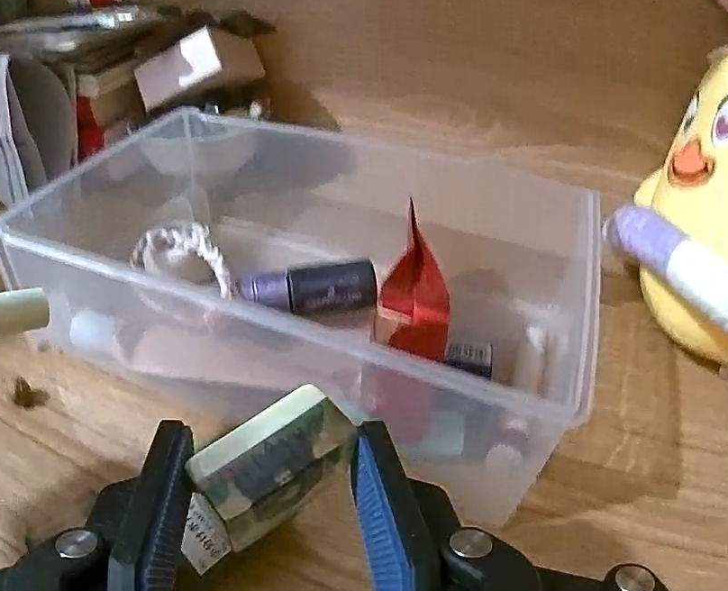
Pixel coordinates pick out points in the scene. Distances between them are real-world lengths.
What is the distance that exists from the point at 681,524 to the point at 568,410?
11.2 cm

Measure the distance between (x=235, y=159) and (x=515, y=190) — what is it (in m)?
0.172

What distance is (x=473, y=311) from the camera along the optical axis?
0.308 metres

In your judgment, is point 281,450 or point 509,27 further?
point 509,27

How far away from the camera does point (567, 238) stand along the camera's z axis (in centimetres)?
29.0

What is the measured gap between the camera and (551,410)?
0.510 feet

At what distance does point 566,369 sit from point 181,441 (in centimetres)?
14.7

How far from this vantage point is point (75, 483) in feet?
0.658

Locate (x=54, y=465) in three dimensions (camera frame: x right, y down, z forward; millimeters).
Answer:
(-131, 75, 206)

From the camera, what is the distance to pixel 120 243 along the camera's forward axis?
30.0 cm

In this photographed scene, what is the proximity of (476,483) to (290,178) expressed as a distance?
215 mm

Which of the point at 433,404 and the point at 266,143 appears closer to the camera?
the point at 433,404

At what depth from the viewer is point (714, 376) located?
274 mm

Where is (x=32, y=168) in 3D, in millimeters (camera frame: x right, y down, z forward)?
(-238, -95, 347)

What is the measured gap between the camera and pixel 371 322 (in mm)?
289

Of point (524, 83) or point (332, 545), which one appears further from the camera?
point (524, 83)

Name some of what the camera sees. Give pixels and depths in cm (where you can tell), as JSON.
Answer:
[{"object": "red packet", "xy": [419, 288], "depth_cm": 20.2}, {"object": "purple tube", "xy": [313, 283], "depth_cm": 27.4}, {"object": "braided cord", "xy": [177, 254]}, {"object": "dark green bottle", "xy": [268, 471], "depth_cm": 10.6}]

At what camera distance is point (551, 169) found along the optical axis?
0.389m
